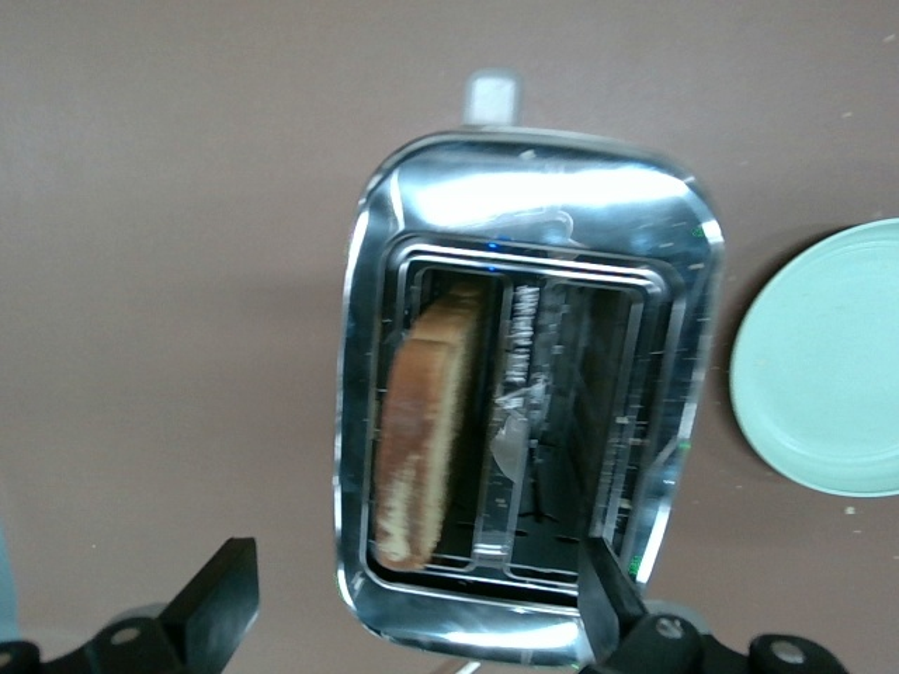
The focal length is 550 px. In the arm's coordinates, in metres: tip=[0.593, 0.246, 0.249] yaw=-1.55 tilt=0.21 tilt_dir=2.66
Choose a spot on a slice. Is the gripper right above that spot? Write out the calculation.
Slice: at (423, 417)
Going straight down, the gripper lands at: (436, 484)
Offset right in the image ≈ -0.002 m
Offset up in the image ≈ 0.029 m
Image right, in the arm's axes = (cos(yaw), sin(yaw)) = (cos(-1.55), sin(-1.55)) = (0.021, -1.000)
Image up, in the arm's axes = (-sin(yaw), cos(yaw)) = (1.000, 0.021)
Move = offset right × image right + offset up × image up = -0.002 × (0.021, -1.000) + 0.029 × (1.000, 0.021) = (0.029, 0.003) m
Goal = tip + move = (0.593, 0.246) + (0.029, 0.003) = (0.622, 0.249) m
Distance to move = √(0.029² + 0.003²) = 0.029 m
Lined up (within 0.02 m)? 0.029 ≥ 0.02, so no
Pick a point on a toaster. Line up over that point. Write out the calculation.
Toaster: at (587, 242)
Going straight down, the gripper lands at: (436, 484)
Offset right in the image ≈ 0.057 m
Offset up in the image ≈ 0.084 m
Image right, in the arm's axes = (cos(yaw), sin(yaw)) = (cos(-1.55), sin(-1.55)) = (0.021, -1.000)
Image up, in the arm's axes = (-sin(yaw), cos(yaw)) = (1.000, 0.021)
Move = offset right × image right + offset up × image up = 0.057 × (0.021, -1.000) + 0.084 × (1.000, 0.021) = (0.085, -0.055) m
Goal = tip + move = (0.593, 0.246) + (0.085, -0.055) = (0.678, 0.191) m
Distance to move = √(0.085² + (-0.055)²) = 0.101 m
Lined up already (within 0.02 m)? 0.101 ≥ 0.02, so no
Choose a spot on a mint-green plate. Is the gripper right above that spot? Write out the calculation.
Mint-green plate: at (816, 351)
Going straight down, the gripper lands at: (436, 484)
Offset right in the image ≈ 0.246 m
Offset up in the image ≈ -0.013 m, after correcting for the viewing angle (in raw pixels, the point is above the landing spot)
Image right, in the arm's axes = (cos(yaw), sin(yaw)) = (cos(-1.55), sin(-1.55)) = (0.021, -1.000)
Image up, in the arm's axes = (-sin(yaw), cos(yaw)) = (1.000, 0.021)
Move = offset right × image right + offset up × image up = 0.246 × (0.021, -1.000) + (-0.013) × (1.000, 0.021) = (-0.008, -0.246) m
Goal = tip + move = (0.593, 0.246) + (-0.008, -0.246) = (0.585, 0.000) m
Distance to move = √((-0.008)² + (-0.246)²) = 0.246 m
Lined up (within 0.02 m)? 0.246 ≥ 0.02, so no
